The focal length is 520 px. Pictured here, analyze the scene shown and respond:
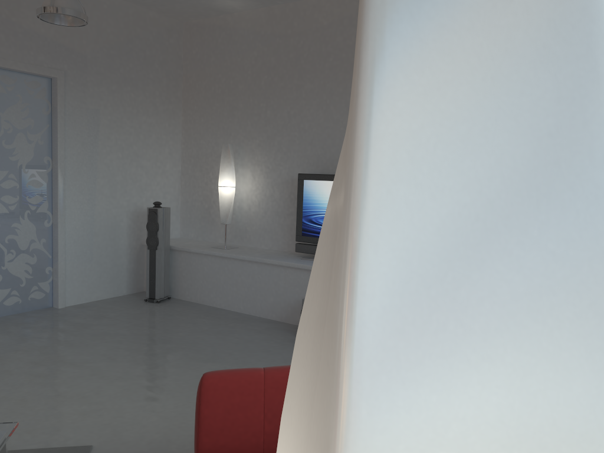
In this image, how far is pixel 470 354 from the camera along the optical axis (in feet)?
0.93

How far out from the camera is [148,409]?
336 cm

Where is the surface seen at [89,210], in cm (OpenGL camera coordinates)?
(-241, 18, -595)

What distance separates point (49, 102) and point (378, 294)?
239 inches

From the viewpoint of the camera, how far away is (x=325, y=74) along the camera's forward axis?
5.75 metres

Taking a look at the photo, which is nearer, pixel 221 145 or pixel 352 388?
pixel 352 388

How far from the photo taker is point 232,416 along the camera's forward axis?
83.6 inches

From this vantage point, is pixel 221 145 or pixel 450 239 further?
pixel 221 145

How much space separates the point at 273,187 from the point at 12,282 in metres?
2.96

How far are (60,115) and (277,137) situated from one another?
92.7 inches

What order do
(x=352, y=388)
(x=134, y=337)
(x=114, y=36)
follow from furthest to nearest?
(x=114, y=36), (x=134, y=337), (x=352, y=388)

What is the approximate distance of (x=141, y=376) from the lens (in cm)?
390

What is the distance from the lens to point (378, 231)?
0.94ft

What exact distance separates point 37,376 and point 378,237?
420cm

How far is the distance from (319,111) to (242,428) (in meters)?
4.28

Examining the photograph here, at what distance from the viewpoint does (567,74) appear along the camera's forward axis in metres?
0.29

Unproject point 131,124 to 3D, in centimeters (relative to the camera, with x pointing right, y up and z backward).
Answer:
(-206, 124, -634)

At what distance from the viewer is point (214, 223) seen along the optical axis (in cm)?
677

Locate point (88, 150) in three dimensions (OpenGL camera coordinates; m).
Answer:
(-2.40, 0.86, -5.88)

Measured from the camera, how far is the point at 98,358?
13.9 feet

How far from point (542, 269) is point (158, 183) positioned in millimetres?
6795

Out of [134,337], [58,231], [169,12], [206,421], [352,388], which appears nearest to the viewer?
[352,388]

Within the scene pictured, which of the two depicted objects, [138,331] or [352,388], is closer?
[352,388]
